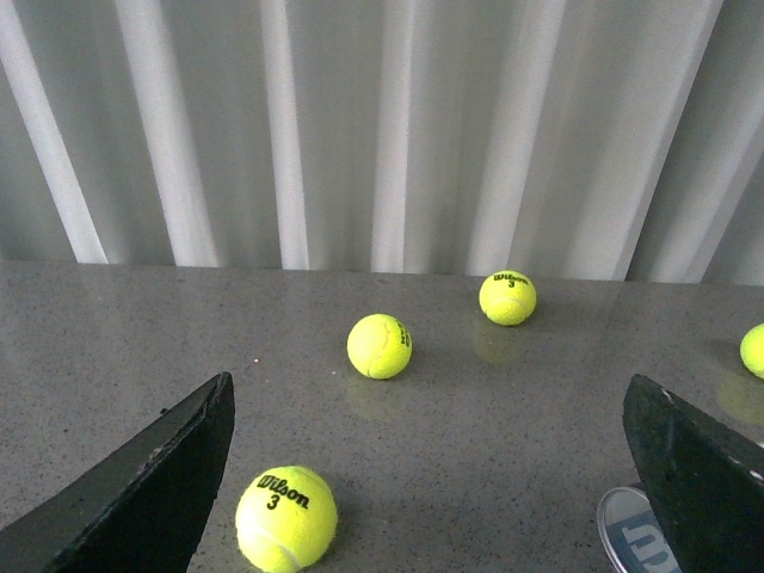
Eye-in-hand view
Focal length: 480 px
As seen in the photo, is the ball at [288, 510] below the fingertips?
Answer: yes
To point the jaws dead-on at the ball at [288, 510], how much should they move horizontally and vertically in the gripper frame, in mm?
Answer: 70 millimetres to the left and 208 millimetres down
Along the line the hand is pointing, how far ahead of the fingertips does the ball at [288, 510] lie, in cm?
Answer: 12.0 centimetres
